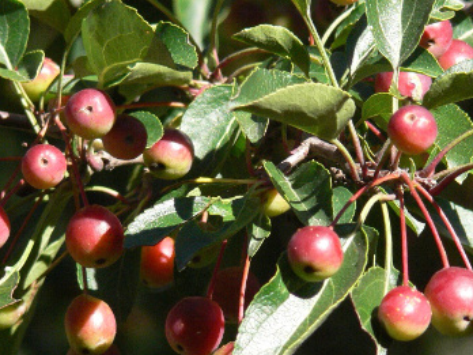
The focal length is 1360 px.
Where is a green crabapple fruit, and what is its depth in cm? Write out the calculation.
Location: (457, 301)
Edges: (447, 267), (466, 333)
Size in the image = sqrt((466 - 447)^2 + (333 - 267)^2) = 69 px
Real size ≈ 1.4 cm
Depth = focal length * real size / size in the image = 1360 * 1.4 / 69 = 27.6 cm
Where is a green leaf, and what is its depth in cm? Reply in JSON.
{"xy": [283, 327], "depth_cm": 27.4}
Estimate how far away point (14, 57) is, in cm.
31.6
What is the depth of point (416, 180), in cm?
30.0
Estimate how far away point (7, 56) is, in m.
0.32
